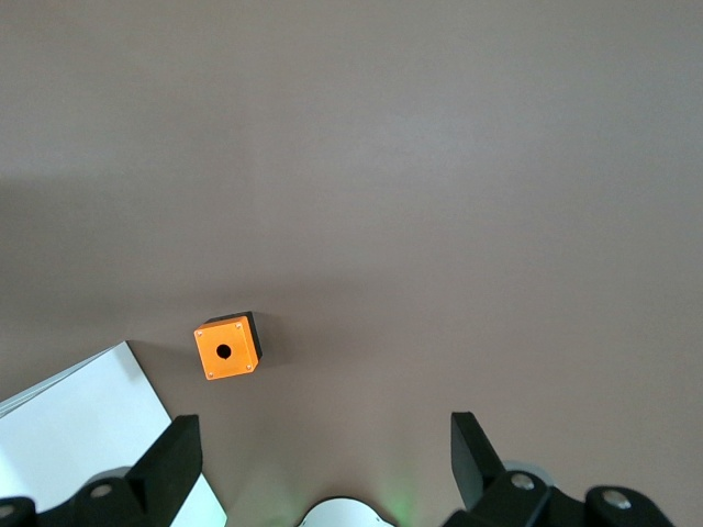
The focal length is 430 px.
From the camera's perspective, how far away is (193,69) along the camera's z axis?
61.1 centimetres

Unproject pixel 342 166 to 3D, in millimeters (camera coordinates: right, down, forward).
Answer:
(-18, -147, 631)

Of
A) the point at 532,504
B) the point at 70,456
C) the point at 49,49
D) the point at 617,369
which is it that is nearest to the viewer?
the point at 532,504

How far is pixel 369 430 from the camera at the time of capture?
69.8 centimetres

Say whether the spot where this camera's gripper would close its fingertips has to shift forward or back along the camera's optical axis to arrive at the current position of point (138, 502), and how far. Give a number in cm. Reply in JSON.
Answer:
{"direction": "back", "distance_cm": 5.9}

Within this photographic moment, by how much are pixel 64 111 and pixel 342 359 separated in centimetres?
56.0

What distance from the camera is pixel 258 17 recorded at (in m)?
0.60

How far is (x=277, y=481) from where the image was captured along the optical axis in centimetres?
71.5

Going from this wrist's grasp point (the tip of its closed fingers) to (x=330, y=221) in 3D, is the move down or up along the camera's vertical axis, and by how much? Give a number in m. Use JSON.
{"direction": "up", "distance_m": 0.126}

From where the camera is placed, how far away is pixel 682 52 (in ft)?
1.97

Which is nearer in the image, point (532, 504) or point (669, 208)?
point (532, 504)

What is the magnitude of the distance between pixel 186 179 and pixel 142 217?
0.300 ft

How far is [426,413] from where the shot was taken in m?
0.69

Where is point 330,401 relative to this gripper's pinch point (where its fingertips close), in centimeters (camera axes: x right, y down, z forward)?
(-2.8, 16.2, 52.7)

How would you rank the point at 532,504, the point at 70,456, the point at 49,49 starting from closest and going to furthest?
the point at 532,504 < the point at 70,456 < the point at 49,49

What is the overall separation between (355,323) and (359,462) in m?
0.24

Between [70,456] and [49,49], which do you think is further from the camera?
[49,49]

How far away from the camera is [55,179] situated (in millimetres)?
637

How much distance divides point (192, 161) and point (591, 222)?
1.993 feet

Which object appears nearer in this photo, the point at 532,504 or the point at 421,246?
the point at 532,504

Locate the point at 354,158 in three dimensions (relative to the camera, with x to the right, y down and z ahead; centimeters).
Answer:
(0.0, -15.8, 62.9)

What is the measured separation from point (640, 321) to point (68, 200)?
0.91 m

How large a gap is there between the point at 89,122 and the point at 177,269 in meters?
0.25

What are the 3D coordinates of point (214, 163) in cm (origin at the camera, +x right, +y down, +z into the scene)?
(-20.8, -15.2, 63.2)

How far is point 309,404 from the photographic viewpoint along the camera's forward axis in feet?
2.27

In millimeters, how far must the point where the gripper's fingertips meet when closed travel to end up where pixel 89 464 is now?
483

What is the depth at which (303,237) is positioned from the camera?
0.65 meters
